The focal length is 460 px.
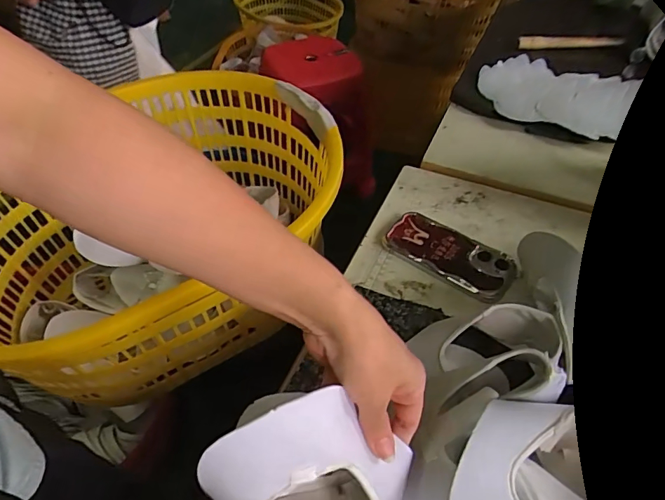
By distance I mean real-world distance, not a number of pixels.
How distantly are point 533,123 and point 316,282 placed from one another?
62.4cm

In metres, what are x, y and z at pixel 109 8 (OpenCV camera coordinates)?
(-0.511, -0.554, 1.056)

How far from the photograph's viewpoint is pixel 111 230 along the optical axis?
267 mm

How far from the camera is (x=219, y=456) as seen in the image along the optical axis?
282mm

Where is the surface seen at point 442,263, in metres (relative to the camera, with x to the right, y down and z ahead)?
(0.141, 0.018, 0.590)

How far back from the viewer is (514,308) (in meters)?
0.465

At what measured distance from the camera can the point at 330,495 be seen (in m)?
0.377

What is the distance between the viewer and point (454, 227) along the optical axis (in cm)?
64.5

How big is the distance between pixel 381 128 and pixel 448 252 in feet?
3.787

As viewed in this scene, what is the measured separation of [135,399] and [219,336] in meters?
0.181

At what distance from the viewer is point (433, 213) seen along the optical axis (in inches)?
26.23

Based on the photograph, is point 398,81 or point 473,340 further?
point 398,81

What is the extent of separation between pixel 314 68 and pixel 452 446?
1.330m

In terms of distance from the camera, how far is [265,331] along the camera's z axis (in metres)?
0.781

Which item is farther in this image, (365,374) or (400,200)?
(400,200)

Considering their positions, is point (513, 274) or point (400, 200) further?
point (400, 200)

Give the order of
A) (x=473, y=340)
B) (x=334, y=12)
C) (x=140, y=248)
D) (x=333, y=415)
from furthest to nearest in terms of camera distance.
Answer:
(x=334, y=12) → (x=473, y=340) → (x=333, y=415) → (x=140, y=248)

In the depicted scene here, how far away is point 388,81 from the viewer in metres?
1.570

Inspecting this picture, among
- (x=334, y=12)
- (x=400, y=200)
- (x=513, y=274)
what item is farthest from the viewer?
(x=334, y=12)

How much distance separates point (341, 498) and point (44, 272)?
73.6 centimetres

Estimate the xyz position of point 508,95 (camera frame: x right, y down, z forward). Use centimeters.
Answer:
(31.3, -27.6, 82.1)

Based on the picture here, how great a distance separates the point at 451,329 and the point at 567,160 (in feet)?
1.314

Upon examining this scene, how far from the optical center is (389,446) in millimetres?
337
